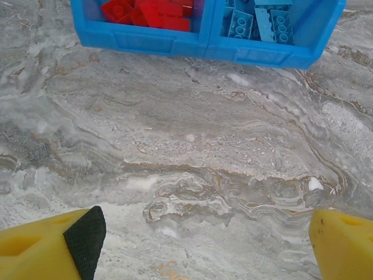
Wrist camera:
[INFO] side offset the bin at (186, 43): 2.2 centimeters to the left
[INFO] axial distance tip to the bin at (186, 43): 24.2 centimeters
